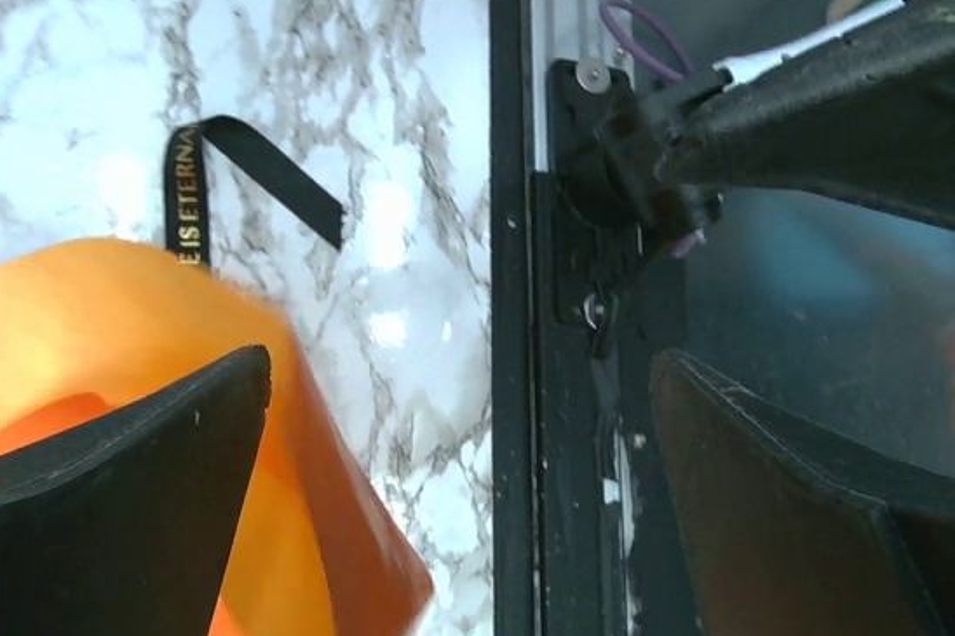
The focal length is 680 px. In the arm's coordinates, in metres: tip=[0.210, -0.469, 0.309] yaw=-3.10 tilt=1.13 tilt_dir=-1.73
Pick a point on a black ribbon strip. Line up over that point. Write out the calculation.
Black ribbon strip: at (239, 140)
Where the gripper would land: (295, 403)
Gap right in the image ≈ -0.042 m
Gap up in the image ≈ 0.159 m
Image right, in the arm's axes = (cos(yaw), sin(yaw)) = (cos(-3.10), sin(-3.10)) = (-0.999, -0.042)
Image up, in the arm's axes = (-sin(yaw), cos(yaw)) = (0.042, -0.999)
Move = gap right × image right + gap up × image up = -0.042 × (-0.999, -0.042) + 0.159 × (0.042, -0.999) = (0.049, -0.157) m
Goal = tip + move = (0.210, -0.469) + (0.049, -0.157) = (0.259, -0.626) m
Length of the move = √(0.049² + (-0.157)²) = 0.164 m
Lined up before the move (within 0.02 m)? 0.164 ≥ 0.02, so no
